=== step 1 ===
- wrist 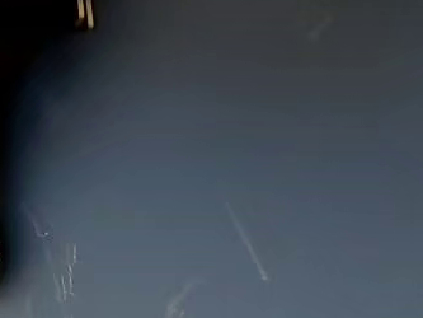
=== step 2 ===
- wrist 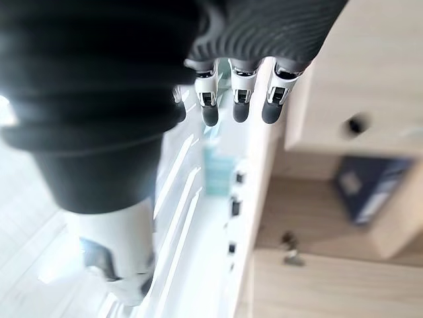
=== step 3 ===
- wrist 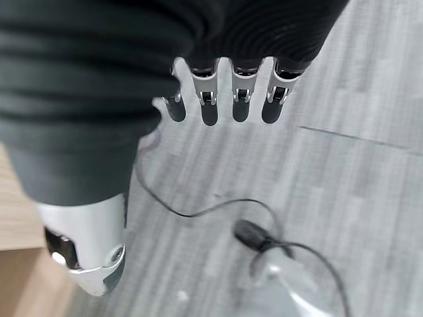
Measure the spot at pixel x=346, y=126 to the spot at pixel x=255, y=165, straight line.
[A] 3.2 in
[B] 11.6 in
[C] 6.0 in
B

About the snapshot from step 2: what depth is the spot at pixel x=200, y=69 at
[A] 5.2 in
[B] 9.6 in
A

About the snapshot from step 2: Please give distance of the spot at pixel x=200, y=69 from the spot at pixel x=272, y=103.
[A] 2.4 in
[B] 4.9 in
A

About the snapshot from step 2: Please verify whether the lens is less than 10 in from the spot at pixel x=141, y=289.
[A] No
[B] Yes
B

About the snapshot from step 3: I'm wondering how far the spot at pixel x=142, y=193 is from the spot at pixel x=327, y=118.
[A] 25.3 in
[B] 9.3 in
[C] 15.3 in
A

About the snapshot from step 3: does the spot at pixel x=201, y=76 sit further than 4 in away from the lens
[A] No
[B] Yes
B

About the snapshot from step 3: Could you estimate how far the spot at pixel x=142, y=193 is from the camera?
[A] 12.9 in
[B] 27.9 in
B

